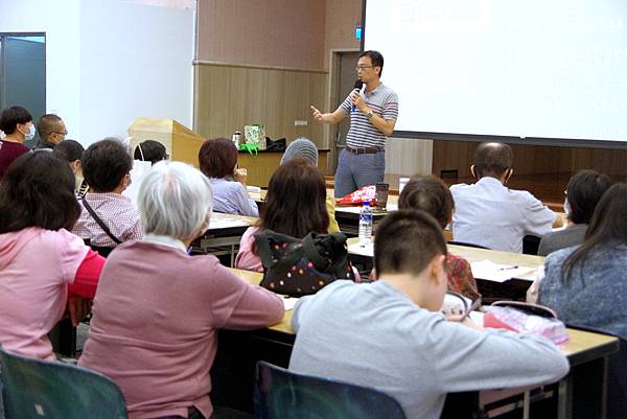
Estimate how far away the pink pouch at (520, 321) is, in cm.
236.9
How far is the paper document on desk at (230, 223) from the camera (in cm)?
494.1
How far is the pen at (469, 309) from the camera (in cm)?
249.2
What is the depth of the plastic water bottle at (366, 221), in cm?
473.0
